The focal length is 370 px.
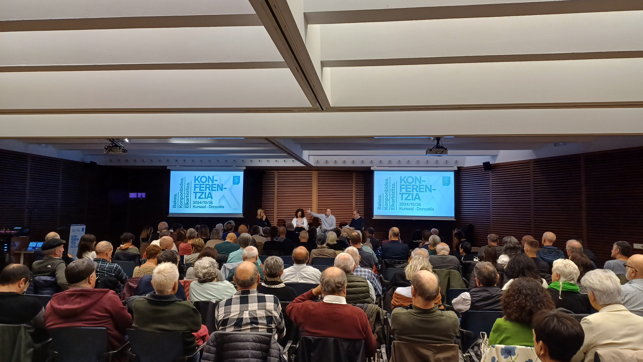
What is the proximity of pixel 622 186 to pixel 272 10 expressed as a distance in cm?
757

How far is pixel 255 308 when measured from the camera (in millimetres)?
2574

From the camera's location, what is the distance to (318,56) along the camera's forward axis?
9.34ft

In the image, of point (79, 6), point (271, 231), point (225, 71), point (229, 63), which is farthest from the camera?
point (271, 231)

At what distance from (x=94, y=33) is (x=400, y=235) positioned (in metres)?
9.47

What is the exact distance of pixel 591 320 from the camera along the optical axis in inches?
87.4

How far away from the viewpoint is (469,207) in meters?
10.3

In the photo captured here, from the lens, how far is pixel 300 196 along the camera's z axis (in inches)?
456

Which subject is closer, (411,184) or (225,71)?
(225,71)

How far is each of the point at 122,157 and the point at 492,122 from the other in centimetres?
1025

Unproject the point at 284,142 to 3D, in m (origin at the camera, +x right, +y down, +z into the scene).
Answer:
(-0.66, -0.68, 6.56)

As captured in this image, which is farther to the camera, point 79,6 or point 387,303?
point 387,303

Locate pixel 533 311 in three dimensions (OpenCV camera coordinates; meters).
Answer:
(1.31, 0.80, 2.27)

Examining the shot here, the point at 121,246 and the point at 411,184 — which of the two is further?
the point at 411,184

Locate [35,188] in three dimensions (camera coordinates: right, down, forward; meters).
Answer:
(-6.93, 0.19, 8.90)

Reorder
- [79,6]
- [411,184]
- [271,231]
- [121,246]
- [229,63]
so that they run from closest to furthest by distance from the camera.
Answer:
1. [79,6]
2. [229,63]
3. [121,246]
4. [271,231]
5. [411,184]

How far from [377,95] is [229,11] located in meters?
1.87

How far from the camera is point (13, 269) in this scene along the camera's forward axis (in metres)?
2.74

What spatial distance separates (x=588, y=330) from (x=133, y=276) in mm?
3999

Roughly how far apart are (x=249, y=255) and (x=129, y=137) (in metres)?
2.44

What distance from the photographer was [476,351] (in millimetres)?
2914

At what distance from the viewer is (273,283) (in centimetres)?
337

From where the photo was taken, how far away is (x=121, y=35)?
2.95 m
